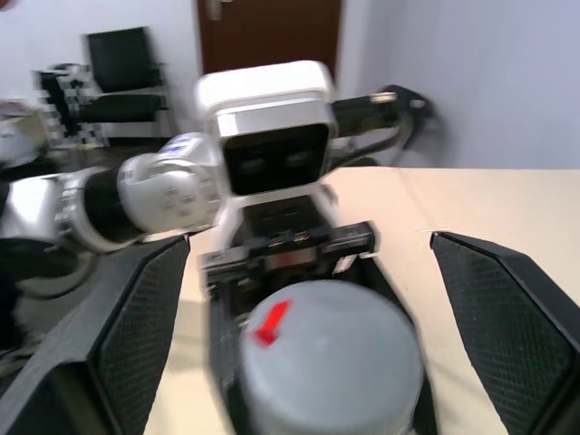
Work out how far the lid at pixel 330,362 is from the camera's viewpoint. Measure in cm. 7.9 cm
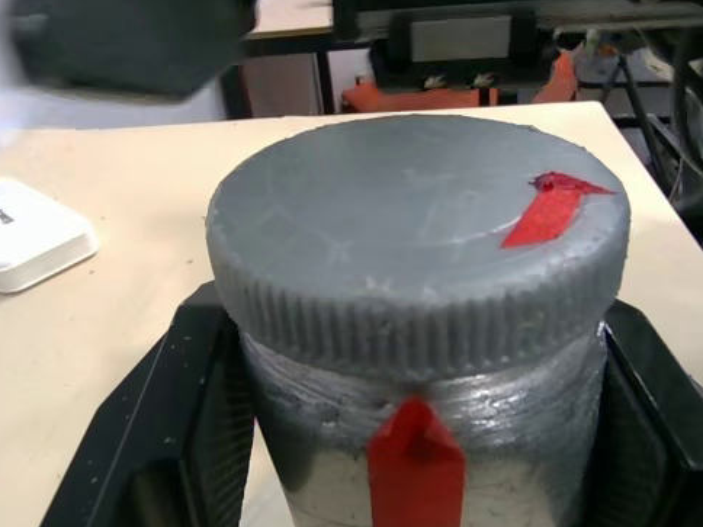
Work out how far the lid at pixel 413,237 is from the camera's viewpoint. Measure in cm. 6.0 cm
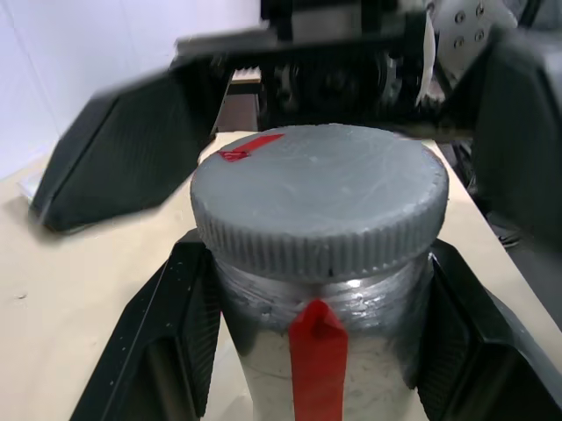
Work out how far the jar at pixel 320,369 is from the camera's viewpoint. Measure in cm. 6.4 cm
